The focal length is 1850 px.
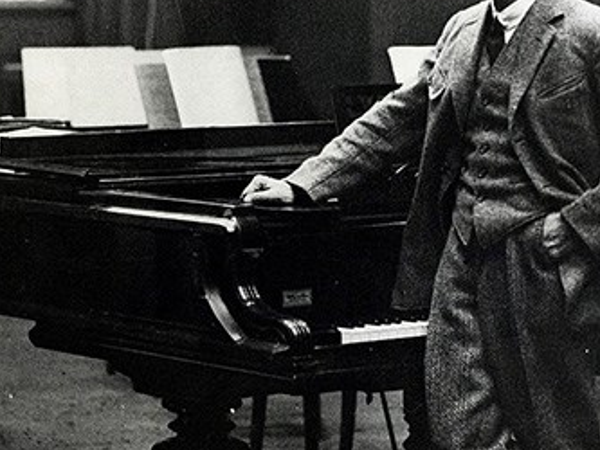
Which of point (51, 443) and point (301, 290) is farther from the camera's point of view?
point (51, 443)

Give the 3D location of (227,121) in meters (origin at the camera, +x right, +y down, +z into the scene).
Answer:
(-0.22, -0.31, 5.55)

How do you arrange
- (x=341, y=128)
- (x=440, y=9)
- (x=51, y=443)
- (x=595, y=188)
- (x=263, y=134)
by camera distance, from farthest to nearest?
(x=440, y=9) > (x=51, y=443) > (x=263, y=134) > (x=341, y=128) > (x=595, y=188)

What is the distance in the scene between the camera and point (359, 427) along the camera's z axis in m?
6.03

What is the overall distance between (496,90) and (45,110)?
2695mm

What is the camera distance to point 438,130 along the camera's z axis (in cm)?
336

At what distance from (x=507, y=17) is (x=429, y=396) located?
0.70 m

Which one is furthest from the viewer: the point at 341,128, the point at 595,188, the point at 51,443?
the point at 51,443

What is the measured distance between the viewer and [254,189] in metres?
3.53

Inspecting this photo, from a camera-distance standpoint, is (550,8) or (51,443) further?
(51,443)

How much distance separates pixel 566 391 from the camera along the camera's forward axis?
330cm

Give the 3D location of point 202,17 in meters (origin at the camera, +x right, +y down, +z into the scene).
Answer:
(-0.48, -1.02, 9.13)

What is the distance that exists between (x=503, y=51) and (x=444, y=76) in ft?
0.47

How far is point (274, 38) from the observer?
890cm

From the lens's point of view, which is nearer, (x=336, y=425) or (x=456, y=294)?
(x=456, y=294)

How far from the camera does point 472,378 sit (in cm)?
329

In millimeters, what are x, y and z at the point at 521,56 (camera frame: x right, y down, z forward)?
(391, -298, 3268)

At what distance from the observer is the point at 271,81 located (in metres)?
5.85

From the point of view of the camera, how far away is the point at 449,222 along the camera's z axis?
134 inches

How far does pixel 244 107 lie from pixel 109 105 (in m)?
0.43

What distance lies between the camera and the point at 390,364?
11.4 feet

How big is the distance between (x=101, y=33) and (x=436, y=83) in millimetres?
5688

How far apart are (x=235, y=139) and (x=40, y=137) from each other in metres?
0.57
